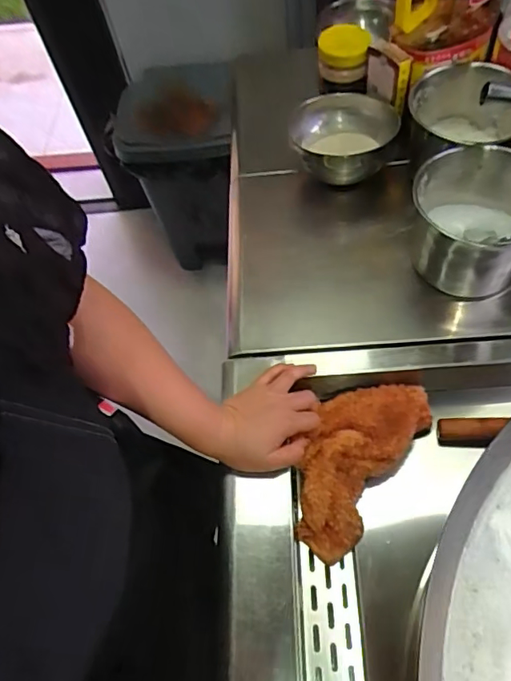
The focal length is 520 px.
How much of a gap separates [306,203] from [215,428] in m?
0.393

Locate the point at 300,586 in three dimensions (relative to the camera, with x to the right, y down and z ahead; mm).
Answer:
(47, 255, 520)

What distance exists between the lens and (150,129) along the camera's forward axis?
4.340 feet

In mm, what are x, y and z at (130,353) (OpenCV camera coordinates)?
(-102, 12, 443)

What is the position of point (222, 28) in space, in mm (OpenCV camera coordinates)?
(-66, -667, 1207)

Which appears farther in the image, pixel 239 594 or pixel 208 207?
pixel 208 207

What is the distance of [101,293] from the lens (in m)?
0.427

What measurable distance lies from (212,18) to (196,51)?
9.6cm

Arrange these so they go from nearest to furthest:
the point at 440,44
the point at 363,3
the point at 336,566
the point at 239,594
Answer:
the point at 239,594
the point at 336,566
the point at 440,44
the point at 363,3

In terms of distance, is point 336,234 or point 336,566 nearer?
point 336,566

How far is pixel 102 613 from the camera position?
329 millimetres

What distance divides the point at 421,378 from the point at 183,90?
40.94 inches

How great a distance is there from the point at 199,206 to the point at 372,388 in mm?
986

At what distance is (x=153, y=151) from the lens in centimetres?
127.1

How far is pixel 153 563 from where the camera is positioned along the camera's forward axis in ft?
1.846

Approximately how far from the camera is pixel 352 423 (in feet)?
1.819

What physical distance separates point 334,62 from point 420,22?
0.366ft

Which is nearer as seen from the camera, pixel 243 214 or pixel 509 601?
pixel 509 601

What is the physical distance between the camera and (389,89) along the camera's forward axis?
701mm

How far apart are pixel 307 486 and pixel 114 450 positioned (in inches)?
9.81

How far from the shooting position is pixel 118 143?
1275 millimetres

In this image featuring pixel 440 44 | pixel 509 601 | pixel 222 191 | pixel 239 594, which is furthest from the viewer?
pixel 222 191

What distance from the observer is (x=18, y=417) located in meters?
0.257
